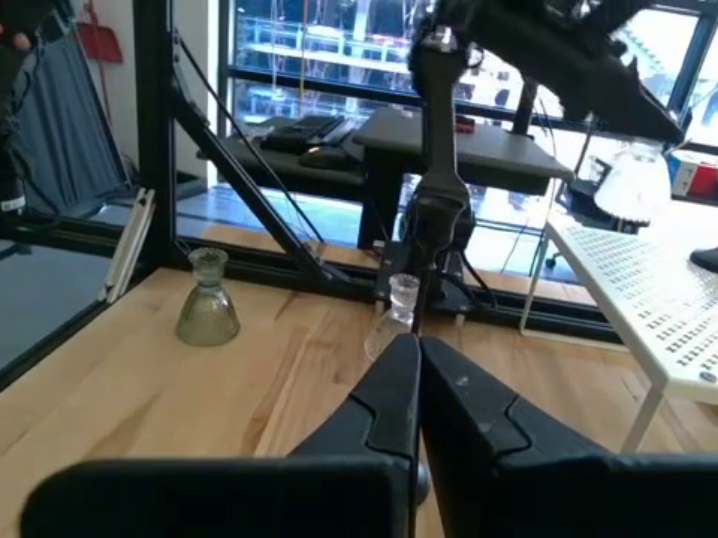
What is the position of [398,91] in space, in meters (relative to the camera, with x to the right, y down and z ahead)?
(0.284, -1.260, 3.419)

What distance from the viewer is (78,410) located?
0.414m

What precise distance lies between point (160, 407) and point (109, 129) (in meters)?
3.268

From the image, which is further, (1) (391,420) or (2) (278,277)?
(2) (278,277)

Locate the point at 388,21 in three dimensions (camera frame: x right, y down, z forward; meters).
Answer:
(0.200, -1.678, 3.254)

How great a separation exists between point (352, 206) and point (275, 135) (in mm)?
265

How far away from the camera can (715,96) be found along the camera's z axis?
309.2 cm

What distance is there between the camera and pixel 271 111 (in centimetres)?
353.5

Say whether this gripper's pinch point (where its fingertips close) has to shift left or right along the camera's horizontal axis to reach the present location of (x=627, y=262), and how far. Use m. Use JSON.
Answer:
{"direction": "right", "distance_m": 0.259}

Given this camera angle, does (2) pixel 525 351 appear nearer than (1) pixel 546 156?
Yes

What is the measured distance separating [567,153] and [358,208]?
2.789 meters

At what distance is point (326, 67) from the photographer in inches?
133.81

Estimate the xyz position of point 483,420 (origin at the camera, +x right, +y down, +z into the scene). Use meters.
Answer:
(0.017, 0.021, 0.065)

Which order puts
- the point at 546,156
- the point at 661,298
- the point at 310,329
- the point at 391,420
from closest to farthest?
1. the point at 391,420
2. the point at 661,298
3. the point at 310,329
4. the point at 546,156

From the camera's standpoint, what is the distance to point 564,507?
0.041m

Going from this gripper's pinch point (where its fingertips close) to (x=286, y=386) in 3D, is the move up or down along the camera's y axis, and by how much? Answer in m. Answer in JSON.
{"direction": "down", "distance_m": 0.096}

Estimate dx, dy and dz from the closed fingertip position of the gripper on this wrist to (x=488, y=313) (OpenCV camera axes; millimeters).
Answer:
(159, 40, 534)

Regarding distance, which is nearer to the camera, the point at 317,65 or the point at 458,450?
the point at 458,450

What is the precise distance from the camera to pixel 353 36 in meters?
3.309

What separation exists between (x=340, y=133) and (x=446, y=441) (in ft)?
3.900

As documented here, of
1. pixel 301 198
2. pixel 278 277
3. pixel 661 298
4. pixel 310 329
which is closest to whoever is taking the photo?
pixel 661 298

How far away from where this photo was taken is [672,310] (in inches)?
15.27

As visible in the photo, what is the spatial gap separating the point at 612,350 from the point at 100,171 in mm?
3244

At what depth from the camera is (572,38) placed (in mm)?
397

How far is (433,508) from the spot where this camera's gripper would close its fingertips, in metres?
0.311

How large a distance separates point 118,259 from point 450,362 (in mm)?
600

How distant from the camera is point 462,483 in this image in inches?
2.74
